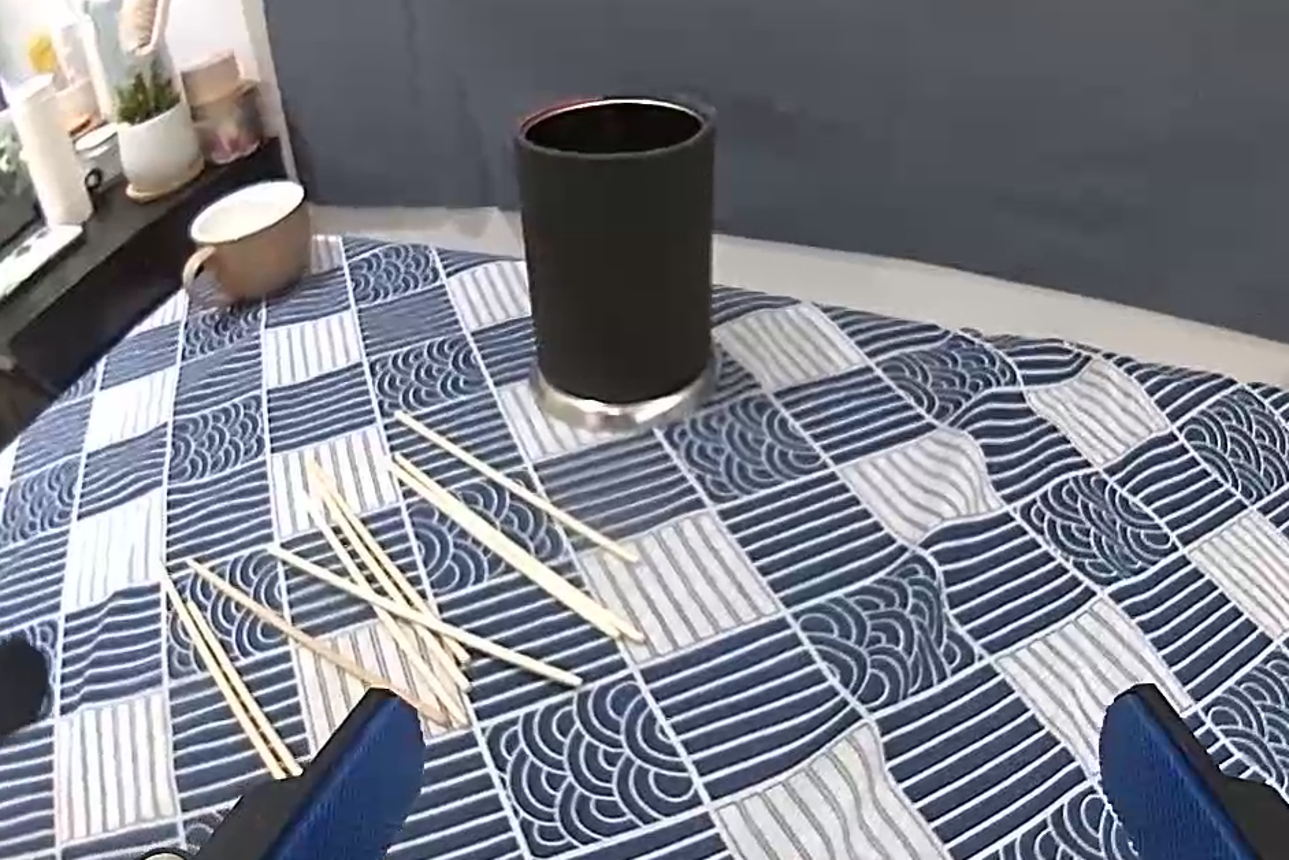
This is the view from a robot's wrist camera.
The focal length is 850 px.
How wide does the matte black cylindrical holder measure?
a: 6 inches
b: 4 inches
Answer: b: 4 inches
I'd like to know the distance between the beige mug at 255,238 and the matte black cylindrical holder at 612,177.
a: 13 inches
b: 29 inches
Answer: a: 13 inches
